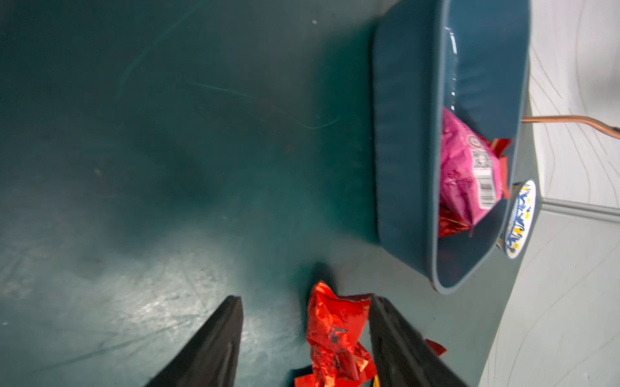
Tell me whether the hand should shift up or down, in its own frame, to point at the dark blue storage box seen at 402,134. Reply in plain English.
You'd move up.
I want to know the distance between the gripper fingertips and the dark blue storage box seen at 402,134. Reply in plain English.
That's about 13.0 cm.
